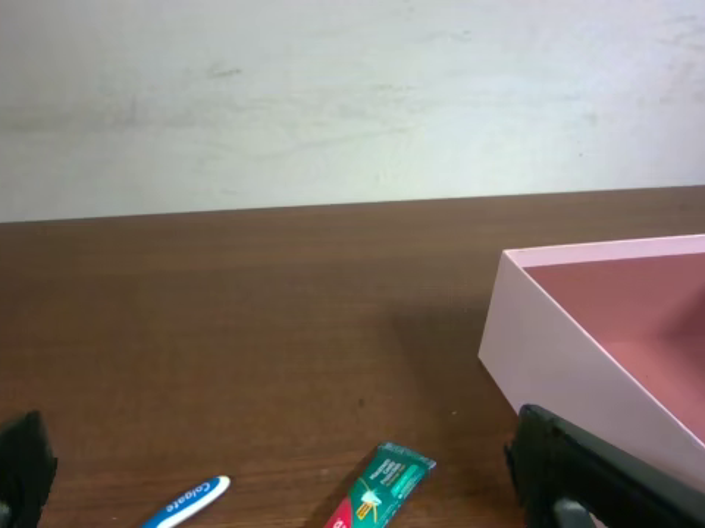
From the gripper's fingertips, is the blue-white toothbrush @ x=206, y=492 farther than 4 inches away in a straight line?
[A] No
[B] Yes
Answer: [B]
Taking the blue-white toothbrush @ x=206, y=492 as the fixed target, in which direction, right or left, must the toothpaste tube @ x=398, y=468 travel within the frame?
[A] right
[B] left
Answer: [B]
As seen in this image, should the gripper go up or down to move toward the toothpaste tube @ x=398, y=468?
[A] down
[B] up
Answer: [A]
